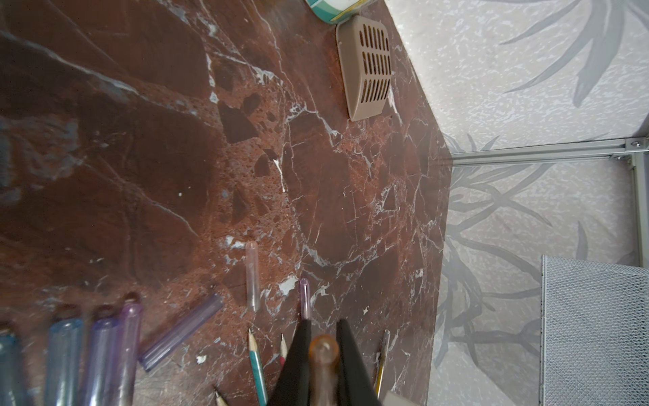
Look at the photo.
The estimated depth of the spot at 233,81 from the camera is 157 mm.
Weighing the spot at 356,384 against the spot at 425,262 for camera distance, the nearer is the spot at 356,384.
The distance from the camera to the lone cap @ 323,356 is 78 mm.
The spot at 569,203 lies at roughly 560 mm from the camera.
